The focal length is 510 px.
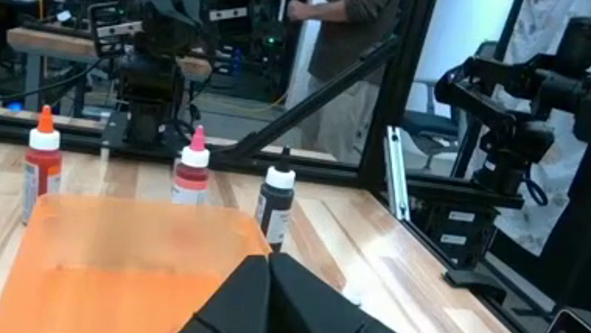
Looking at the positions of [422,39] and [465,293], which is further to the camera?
[422,39]

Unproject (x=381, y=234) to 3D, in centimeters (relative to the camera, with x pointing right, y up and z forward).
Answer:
(11.0, -9.0, 67.9)

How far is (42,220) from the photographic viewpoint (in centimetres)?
39.2

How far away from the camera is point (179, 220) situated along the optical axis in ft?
1.474

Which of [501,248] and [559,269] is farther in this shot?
[501,248]

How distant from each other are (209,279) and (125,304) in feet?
0.300

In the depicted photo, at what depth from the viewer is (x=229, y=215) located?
45.9 centimetres

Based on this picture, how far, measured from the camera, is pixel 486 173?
954mm

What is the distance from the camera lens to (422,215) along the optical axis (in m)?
0.894

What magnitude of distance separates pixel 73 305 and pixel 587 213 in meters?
2.754

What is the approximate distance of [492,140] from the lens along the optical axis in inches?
36.87

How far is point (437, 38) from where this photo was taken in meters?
3.904

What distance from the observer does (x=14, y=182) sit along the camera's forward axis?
1.854 ft

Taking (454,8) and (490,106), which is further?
(454,8)

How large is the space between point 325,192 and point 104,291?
455mm

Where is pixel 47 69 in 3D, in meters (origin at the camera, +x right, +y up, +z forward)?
(-1.180, 0.466, 2.282)

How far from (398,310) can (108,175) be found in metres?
0.405
